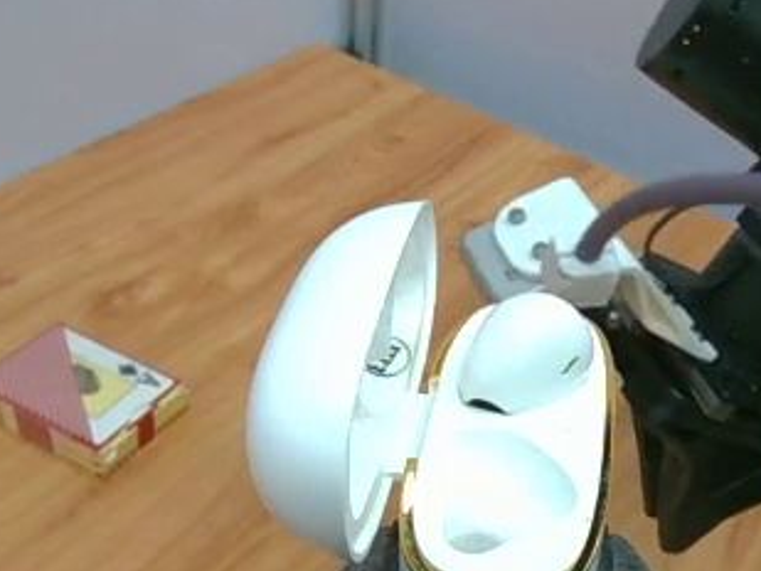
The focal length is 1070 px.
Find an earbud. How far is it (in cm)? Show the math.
Position in the image: (525, 367)
Opposite edges: (478, 334), (578, 383)
Apparent size = √((578 - 478)² + (383 - 334)²) = 111 px
Real size ≈ 1.4 cm
Distance = focal length · real size / apparent size = 1070 · 1.4 / 111 = 13.5 cm
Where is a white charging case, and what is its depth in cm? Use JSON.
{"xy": [350, 431], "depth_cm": 11.1}
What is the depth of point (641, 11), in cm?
82.0
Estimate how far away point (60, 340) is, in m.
0.588
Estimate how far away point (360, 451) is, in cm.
11.4
